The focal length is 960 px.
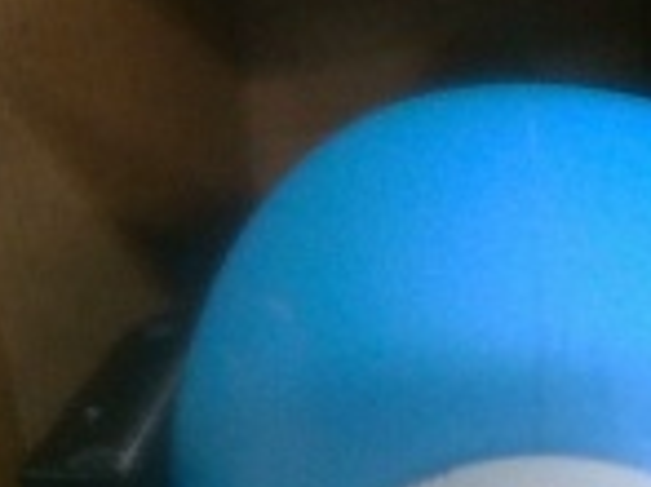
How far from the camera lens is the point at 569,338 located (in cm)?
6.8

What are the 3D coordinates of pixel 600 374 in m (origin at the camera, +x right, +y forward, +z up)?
(0.020, 0.067, -0.009)

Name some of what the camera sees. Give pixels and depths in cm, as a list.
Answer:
- blue bulb (529, 360): 6.7 cm

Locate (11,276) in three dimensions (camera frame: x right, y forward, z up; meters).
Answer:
(-0.031, 0.098, -0.004)

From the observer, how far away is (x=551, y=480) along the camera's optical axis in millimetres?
61

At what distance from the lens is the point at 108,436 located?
77 millimetres

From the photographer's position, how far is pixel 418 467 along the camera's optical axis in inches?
2.65

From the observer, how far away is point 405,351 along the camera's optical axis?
2.74 inches

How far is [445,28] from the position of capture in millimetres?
222

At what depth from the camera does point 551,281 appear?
6.9 centimetres

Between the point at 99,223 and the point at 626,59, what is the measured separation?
0.466 feet

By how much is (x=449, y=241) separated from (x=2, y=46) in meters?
0.059

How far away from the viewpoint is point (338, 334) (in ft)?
0.236
